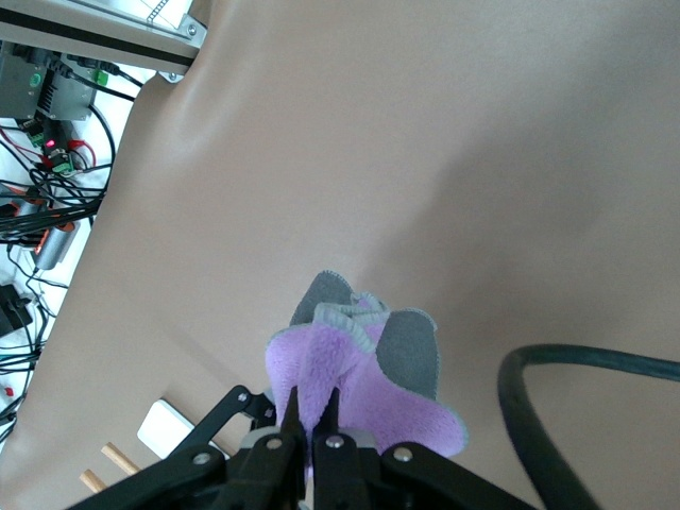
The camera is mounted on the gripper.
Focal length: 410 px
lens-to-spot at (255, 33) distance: 46.2 centimeters
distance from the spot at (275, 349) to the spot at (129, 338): 59.3 centimeters
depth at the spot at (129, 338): 65.4 centimeters
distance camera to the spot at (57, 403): 76.8 centimeters
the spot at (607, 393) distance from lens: 43.8 centimeters
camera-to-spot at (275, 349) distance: 16.2 centimeters
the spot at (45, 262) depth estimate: 63.3 centimeters
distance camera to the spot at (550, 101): 38.7 centimeters
